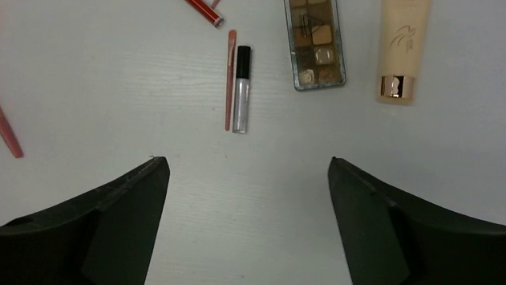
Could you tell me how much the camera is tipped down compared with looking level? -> roughly 83 degrees
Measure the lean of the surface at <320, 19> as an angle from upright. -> roughly 89 degrees
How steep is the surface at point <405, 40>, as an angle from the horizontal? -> roughly 9 degrees
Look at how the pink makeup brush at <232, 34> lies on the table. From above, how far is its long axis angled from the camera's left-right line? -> roughly 88 degrees
